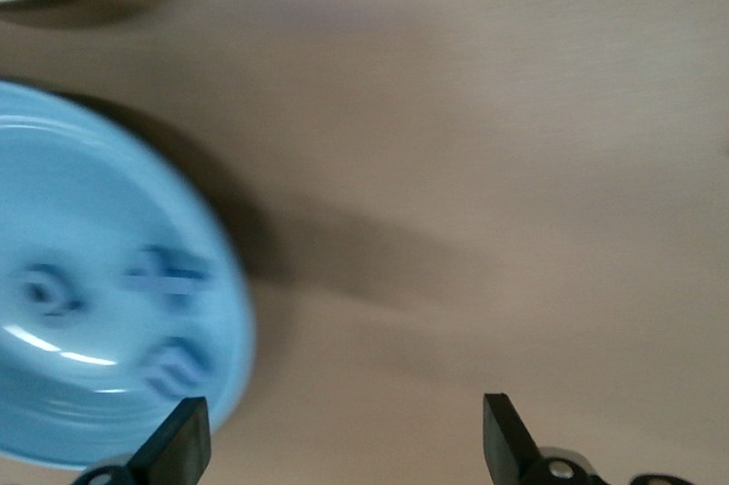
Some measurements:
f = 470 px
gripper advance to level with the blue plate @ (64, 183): 0.054 meters
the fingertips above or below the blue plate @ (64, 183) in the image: Below
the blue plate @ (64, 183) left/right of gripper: Left
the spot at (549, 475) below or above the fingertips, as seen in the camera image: Below
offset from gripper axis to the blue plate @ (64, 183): Left 0.130 meters, then up 0.076 meters
